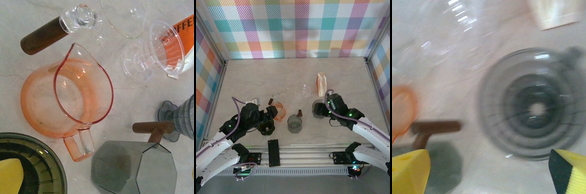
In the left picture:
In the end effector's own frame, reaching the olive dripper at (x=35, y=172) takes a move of 7.2 cm left, 6.5 cm down and 5.5 cm forward.
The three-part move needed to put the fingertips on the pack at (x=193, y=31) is 19.9 cm right, 5.0 cm up and 34.8 cm forward.
